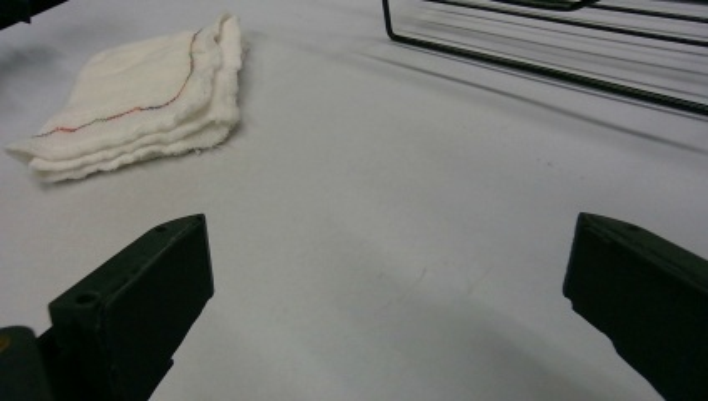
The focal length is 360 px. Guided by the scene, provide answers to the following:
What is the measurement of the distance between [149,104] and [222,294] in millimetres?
158

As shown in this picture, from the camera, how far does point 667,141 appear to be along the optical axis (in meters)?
0.163

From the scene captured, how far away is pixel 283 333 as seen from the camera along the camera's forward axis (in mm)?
139

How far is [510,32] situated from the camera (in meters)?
0.242

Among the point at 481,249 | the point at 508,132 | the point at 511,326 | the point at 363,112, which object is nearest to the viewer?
the point at 511,326

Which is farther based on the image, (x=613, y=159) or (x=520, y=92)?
(x=520, y=92)

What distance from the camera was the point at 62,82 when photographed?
1.066ft

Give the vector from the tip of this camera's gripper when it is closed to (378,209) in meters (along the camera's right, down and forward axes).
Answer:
(0.003, -0.002, 0.056)

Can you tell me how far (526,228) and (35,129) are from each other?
0.350 meters

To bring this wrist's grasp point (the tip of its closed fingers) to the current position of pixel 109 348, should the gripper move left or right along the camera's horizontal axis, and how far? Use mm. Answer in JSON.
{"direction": "left", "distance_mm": 47}

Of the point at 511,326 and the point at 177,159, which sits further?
the point at 177,159

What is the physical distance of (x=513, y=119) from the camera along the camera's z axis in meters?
0.190

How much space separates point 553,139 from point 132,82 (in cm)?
27.8

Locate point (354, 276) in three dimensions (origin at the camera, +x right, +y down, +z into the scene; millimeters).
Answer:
(1, 31, 149)

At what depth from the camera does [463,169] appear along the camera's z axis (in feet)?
0.574

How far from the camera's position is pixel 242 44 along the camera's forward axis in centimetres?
28.7

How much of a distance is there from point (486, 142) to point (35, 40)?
50.7cm

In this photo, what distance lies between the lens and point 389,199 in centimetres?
17.1

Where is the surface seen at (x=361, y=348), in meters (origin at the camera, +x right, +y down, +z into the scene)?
(0.003, 0.053, 0.131)

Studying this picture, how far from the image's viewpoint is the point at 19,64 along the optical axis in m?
0.372

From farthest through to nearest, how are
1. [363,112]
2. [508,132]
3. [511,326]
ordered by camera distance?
[363,112]
[508,132]
[511,326]

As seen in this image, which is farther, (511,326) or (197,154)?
(197,154)

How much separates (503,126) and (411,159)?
5.2 centimetres

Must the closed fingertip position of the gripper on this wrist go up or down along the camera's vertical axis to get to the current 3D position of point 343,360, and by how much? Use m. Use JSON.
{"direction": "down", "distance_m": 0.050}

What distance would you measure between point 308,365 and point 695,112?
208 mm

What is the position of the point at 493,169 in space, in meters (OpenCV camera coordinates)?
(0.066, -0.014, 0.171)

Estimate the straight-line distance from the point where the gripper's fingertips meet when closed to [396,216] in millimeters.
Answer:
53
